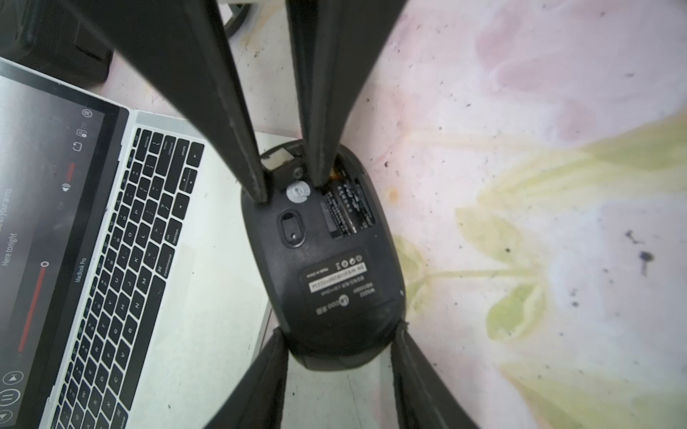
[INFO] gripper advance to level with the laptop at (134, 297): 7.9 centimetres
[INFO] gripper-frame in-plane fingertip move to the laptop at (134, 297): left 16.2 centimetres, then down 5.7 centimetres
